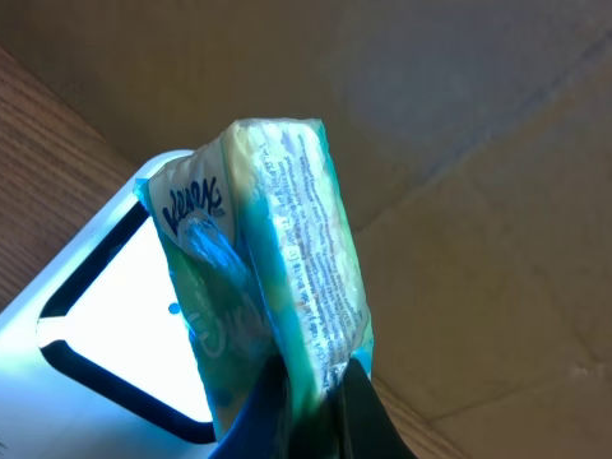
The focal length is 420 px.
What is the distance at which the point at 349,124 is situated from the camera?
0.198 meters

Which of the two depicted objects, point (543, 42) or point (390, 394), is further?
point (390, 394)

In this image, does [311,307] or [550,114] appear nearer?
[311,307]

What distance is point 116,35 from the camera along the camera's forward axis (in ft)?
0.738

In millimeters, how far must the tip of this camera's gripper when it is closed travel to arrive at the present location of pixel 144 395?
65

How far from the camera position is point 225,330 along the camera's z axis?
0.094 m

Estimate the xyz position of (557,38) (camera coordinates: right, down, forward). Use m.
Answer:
(0.093, -0.071, 0.147)

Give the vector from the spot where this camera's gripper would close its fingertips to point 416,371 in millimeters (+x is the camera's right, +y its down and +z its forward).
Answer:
(68, 59, 173)

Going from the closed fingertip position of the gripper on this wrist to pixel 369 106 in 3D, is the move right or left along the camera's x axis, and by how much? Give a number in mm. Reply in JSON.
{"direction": "right", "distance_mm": 25}

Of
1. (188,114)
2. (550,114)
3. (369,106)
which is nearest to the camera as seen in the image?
(550,114)

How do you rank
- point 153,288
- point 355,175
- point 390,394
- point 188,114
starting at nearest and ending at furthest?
point 153,288 → point 355,175 → point 188,114 → point 390,394

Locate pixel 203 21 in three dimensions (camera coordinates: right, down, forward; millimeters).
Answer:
(-49, -100, 201)

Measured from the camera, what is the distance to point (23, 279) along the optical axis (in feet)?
0.617

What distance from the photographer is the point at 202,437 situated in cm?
13.1

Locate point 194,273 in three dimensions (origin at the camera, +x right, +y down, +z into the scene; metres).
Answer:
(-0.025, 0.010, 0.096)

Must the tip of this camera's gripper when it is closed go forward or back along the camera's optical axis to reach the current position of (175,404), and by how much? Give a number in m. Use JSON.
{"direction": "forward", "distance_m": 0.036}

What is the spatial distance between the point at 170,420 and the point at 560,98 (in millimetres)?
181

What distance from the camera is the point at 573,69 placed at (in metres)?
0.150

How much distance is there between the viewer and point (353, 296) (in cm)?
9.0

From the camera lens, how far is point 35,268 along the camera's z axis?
0.193m

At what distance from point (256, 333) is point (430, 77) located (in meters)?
0.137

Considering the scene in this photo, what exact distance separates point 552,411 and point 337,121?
21.3cm

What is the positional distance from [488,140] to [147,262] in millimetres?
146

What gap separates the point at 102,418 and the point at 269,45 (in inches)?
6.43

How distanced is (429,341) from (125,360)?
179mm

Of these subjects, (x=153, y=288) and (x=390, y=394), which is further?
(x=390, y=394)

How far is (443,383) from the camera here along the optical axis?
26.4cm
